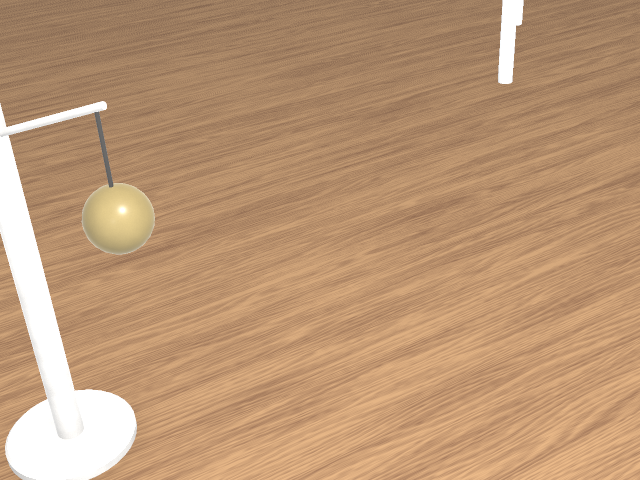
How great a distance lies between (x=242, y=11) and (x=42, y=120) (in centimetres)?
160.9

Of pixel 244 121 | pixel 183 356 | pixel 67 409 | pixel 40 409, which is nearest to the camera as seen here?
pixel 67 409

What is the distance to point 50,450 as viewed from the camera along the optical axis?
0.838 metres

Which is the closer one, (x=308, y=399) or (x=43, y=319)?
(x=43, y=319)

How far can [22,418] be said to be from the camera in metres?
0.880

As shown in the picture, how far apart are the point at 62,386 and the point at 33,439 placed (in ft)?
0.259

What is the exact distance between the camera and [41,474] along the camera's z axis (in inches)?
31.94

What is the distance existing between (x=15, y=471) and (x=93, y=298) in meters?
0.304

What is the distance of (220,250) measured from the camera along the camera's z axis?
1.175m

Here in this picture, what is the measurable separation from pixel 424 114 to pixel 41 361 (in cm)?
94.0

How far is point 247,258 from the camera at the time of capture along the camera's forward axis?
1154mm

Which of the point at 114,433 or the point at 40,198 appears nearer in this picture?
the point at 114,433

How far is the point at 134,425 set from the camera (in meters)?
0.866

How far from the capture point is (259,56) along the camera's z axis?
1.875 meters

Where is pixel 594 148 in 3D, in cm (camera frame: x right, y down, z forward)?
(45.0, -15.0, 139.2)

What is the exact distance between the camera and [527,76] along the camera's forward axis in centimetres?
168.8

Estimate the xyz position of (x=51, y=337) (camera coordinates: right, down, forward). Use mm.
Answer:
(-249, 91, 790)
